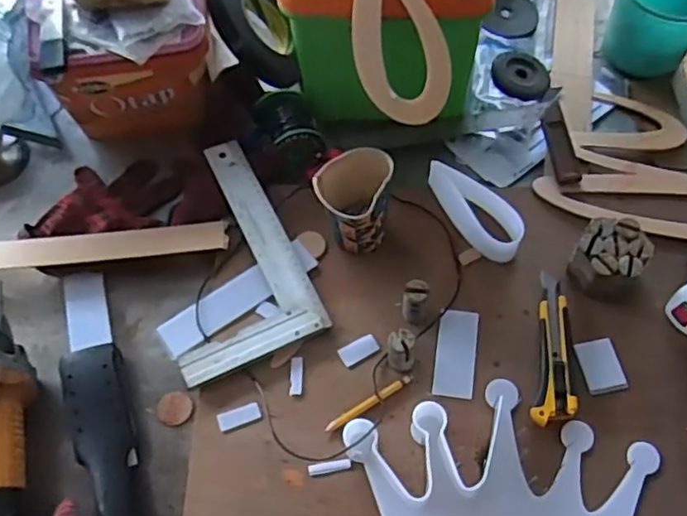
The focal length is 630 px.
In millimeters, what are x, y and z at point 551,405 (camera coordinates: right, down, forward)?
(195, 138, 560)

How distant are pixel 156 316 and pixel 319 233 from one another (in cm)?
19.1

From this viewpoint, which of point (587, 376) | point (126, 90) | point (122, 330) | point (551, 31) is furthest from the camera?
point (551, 31)

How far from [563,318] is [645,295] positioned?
93 mm

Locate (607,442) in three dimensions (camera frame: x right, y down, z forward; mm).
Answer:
(249, 174, 556)

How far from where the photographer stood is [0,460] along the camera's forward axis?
1.835ft

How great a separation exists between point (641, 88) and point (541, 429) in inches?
18.92

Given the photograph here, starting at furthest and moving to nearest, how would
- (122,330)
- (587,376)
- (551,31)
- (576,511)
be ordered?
(551,31) > (122,330) > (587,376) > (576,511)

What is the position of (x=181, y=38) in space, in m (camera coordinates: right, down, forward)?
(-0.166, -0.226, 0.703)

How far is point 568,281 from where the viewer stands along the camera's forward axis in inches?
25.08

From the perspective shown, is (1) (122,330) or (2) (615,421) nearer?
(2) (615,421)

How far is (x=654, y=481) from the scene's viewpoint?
21.03 inches

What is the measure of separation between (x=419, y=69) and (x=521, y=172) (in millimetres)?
200

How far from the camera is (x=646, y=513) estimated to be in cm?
52.1

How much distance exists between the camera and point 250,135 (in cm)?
71.3

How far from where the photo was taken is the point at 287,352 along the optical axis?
62.1 centimetres

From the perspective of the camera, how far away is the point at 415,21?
610mm

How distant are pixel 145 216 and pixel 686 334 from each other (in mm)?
587

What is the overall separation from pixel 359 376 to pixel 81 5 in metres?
0.481

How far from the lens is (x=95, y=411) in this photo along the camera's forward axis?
58.6 cm

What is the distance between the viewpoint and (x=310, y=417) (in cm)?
58.4

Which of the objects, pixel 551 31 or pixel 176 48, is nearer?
pixel 176 48

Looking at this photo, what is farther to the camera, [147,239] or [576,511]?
[147,239]
